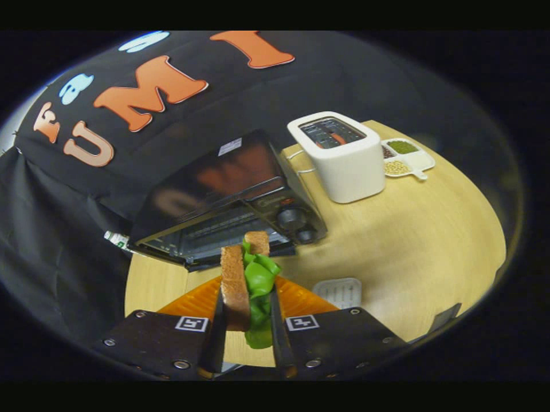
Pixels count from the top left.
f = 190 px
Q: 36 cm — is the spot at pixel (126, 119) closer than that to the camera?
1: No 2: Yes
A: 1
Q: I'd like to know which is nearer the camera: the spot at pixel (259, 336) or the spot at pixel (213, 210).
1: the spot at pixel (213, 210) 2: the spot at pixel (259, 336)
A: 2
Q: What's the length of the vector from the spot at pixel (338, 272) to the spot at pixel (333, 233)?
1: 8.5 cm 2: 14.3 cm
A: 1
